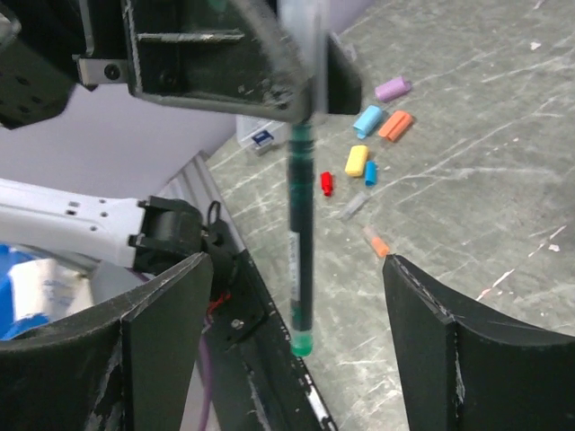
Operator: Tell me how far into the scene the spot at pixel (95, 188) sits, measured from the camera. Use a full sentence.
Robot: The camera depth at the spot at pixel (95, 188) is 70.8 centimetres.
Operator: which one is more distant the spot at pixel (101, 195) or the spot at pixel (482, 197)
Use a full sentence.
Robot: Of the spot at pixel (101, 195) and the spot at pixel (482, 197), the one with the larger depth is the spot at pixel (101, 195).
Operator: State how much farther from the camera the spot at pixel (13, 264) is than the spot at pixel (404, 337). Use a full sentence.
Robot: The front-to-back separation from the spot at pixel (404, 337) back to the spot at pixel (13, 264) is 60.4 centimetres.
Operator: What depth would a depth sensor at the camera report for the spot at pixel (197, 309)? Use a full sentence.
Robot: Relative to the camera, the spot at pixel (197, 309) sits at a depth of 13.3 centimetres.
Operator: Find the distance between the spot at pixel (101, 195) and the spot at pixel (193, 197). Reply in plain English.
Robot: Straight-line distance, the spot at pixel (101, 195) to the spot at pixel (193, 197): 17.5 centimetres.
